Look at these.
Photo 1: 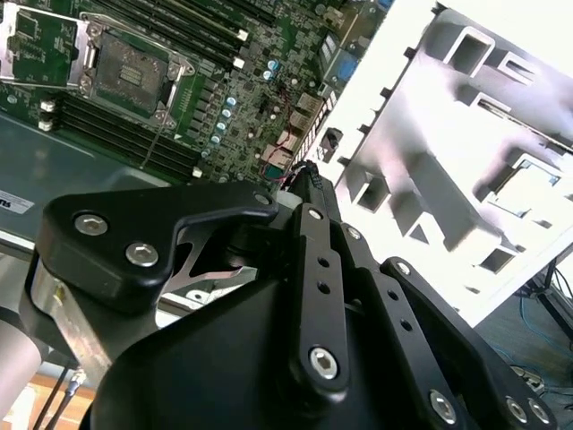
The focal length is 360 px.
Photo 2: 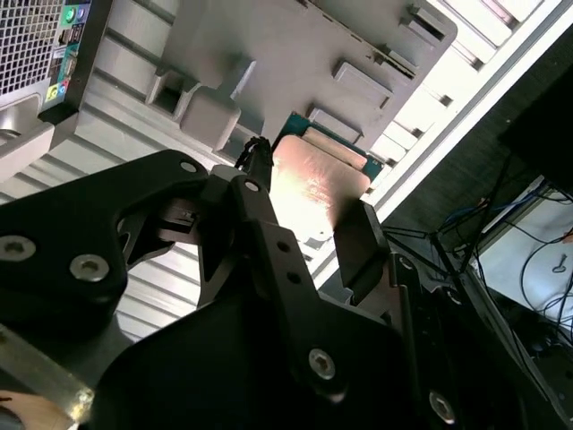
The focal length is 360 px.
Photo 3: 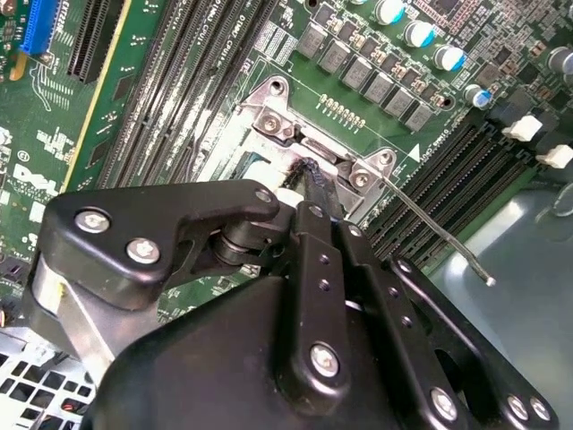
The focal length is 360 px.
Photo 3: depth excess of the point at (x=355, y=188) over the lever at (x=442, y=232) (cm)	4.5
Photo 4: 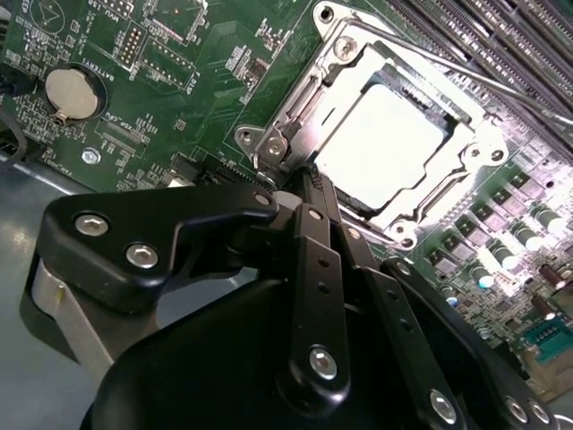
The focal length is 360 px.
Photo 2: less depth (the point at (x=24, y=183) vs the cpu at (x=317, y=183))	cpu at (x=317, y=183)
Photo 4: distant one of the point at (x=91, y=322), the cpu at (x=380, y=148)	cpu at (x=380, y=148)
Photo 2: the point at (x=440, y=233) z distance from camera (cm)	132.7
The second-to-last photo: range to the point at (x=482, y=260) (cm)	17.3
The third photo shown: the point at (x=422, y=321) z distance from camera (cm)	11.0
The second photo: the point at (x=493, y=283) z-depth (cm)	140.3
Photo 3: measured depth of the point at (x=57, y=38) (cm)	13.7
